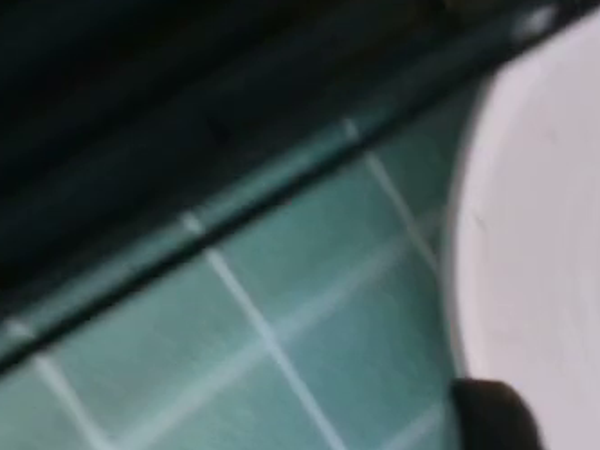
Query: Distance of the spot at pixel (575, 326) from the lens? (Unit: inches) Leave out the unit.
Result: 12.1
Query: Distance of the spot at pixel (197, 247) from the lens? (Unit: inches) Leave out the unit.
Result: 11.0
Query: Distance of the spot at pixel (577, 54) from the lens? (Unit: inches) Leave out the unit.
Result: 12.1
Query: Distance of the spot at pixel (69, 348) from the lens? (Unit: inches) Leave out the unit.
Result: 10.6
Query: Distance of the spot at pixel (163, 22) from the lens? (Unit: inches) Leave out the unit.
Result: 10.6
